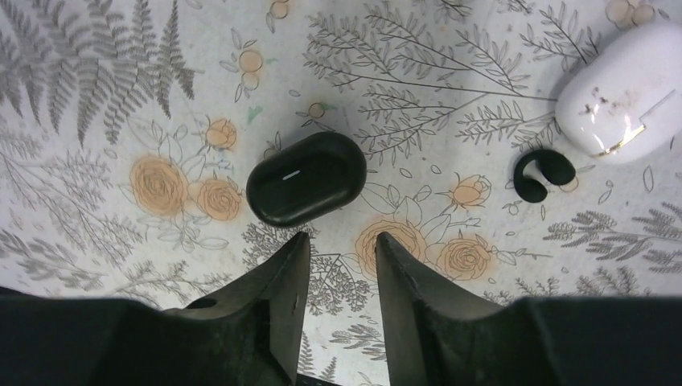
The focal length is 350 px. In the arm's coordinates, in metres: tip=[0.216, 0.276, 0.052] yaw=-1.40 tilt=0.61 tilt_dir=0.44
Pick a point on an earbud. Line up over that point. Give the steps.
Earbud: at (555, 166)
Spot straight below the gripper: (359, 205)
Error right in the picture ≈ 0.093 m
Error up in the picture ≈ 0.027 m
Picture right, in the arm's axes = (cos(yaw), sin(yaw)) = (cos(-1.40), sin(-1.40)) = (0.170, -0.985)
Picture up, in the arm's axes = (-sin(yaw), cos(yaw)) = (0.985, 0.170)
Move = error right · picture right + error up · picture up = 0.093 · (0.170, -0.985) + 0.027 · (0.985, 0.170) = (0.042, -0.087) m
Target = tip + move = (0.216, 0.276) + (0.042, -0.087) = (0.258, 0.189) m
Distance to move = √(0.042² + (-0.087)²) = 0.097 m
Lined up before moving (within 0.02 m)? 0.097 ≥ 0.02, so no
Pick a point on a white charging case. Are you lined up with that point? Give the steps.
White charging case: at (618, 106)
Spot straight below the gripper: (359, 205)
Error right in the picture ≈ 0.108 m
Error up in the picture ≈ 0.054 m
Picture right, in the arm's axes = (cos(yaw), sin(yaw)) = (cos(-1.40), sin(-1.40)) = (0.170, -0.985)
Picture up, in the arm's axes = (-sin(yaw), cos(yaw)) = (0.985, 0.170)
Move = error right · picture right + error up · picture up = 0.108 · (0.170, -0.985) + 0.054 · (0.985, 0.170) = (0.072, -0.097) m
Target = tip + move = (0.216, 0.276) + (0.072, -0.097) = (0.288, 0.179) m
Distance to move = √(0.072² + (-0.097)²) = 0.121 m
Lined up (within 0.02 m)? 0.121 ≥ 0.02, so no
